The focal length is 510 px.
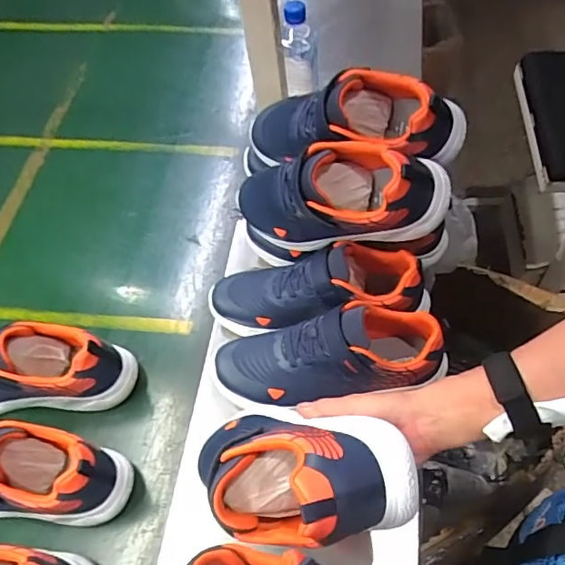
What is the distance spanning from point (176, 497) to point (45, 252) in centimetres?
42.1

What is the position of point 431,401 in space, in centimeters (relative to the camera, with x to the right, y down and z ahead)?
(12.1, 9.6, 39.4)

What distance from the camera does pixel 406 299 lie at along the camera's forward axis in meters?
0.579

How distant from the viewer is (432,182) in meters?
0.518

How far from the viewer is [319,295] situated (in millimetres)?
584

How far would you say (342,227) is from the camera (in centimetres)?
55.6

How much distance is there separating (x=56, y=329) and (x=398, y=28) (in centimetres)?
87.5

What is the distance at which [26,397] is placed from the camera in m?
0.612

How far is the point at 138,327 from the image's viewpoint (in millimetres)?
706

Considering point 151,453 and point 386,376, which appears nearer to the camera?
point 386,376

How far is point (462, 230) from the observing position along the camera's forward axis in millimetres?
847

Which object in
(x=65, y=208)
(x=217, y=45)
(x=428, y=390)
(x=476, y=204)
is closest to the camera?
(x=428, y=390)

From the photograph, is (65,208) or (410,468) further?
(65,208)

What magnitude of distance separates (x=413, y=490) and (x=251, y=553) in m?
0.131

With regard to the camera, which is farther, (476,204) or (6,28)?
(476,204)

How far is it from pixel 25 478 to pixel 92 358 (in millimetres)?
142

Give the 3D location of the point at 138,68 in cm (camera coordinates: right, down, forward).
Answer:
(-24.5, -36.5, 98.9)

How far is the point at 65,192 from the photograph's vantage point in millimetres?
844

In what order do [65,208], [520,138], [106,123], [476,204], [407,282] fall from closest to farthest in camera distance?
[407,282] → [65,208] → [106,123] → [476,204] → [520,138]

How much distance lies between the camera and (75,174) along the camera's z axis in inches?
34.34

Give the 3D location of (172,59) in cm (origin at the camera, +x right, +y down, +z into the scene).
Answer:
(-19.0, -38.7, 100.1)

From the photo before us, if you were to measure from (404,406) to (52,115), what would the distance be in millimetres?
884

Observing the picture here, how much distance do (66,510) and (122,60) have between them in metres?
0.792
